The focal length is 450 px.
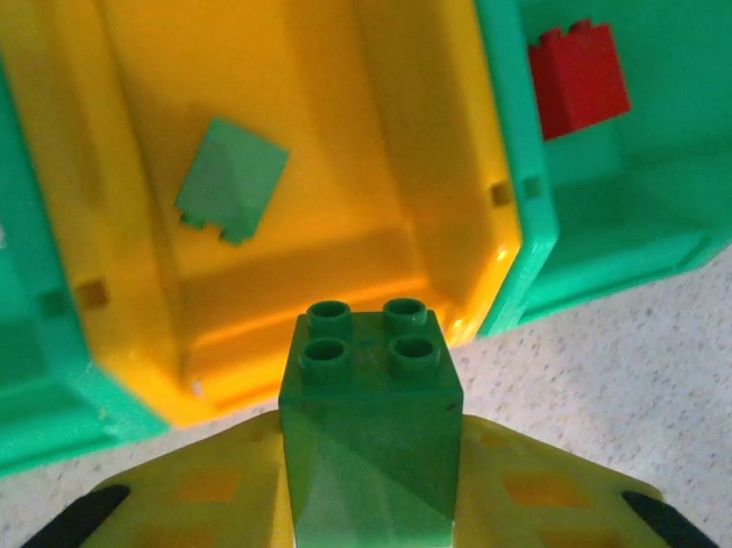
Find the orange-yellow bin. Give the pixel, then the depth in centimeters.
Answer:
(389,149), 19.6 centimeters

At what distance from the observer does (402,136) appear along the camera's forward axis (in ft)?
0.583

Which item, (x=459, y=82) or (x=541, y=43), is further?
(x=541, y=43)

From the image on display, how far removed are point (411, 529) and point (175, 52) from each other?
7.30 inches

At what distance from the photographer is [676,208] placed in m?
0.206

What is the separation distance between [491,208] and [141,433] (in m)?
0.138

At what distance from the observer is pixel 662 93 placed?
0.652 ft

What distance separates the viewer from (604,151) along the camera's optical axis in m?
0.227

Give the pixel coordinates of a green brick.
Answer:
(369, 439)

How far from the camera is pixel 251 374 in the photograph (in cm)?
15.7

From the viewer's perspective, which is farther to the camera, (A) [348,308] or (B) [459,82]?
(B) [459,82]

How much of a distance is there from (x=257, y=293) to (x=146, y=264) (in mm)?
57

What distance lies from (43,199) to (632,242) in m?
0.213

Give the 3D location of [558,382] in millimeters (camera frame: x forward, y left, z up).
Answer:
(235, -100, -56)

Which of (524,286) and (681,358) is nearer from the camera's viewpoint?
(524,286)

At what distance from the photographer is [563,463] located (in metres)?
0.069

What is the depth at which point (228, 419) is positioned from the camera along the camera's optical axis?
0.198m

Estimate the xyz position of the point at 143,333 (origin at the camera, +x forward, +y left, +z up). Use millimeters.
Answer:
(123, 61, -16)

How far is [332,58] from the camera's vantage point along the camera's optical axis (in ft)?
0.629
